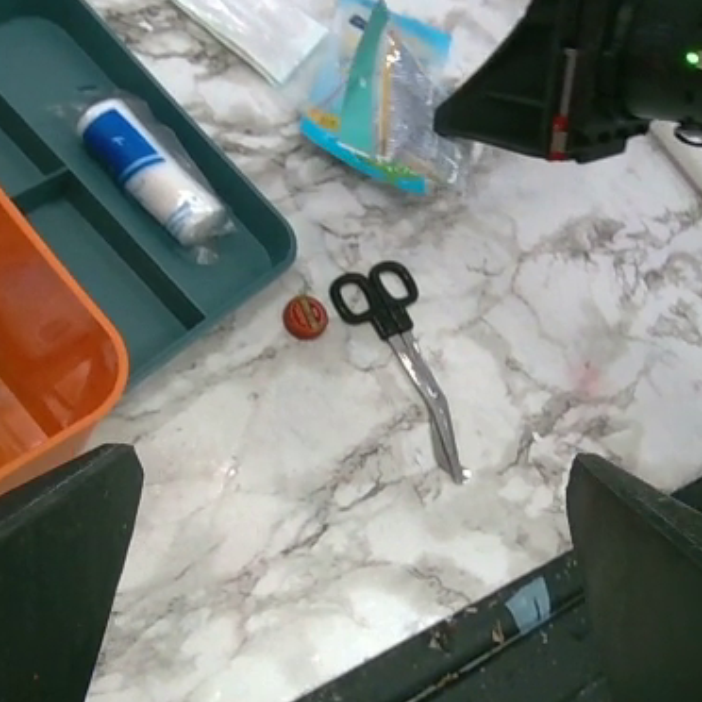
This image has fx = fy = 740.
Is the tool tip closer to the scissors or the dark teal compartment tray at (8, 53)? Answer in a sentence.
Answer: The fingertips lie closer to one of the scissors and the dark teal compartment tray: the scissors.
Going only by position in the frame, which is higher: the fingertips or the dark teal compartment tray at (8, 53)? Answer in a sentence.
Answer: In the frame, the dark teal compartment tray at (8, 53) appears higher than the fingertips.
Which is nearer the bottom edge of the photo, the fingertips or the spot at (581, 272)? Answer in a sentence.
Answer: The fingertips are closer to the bottom edge than the spot at (581, 272).
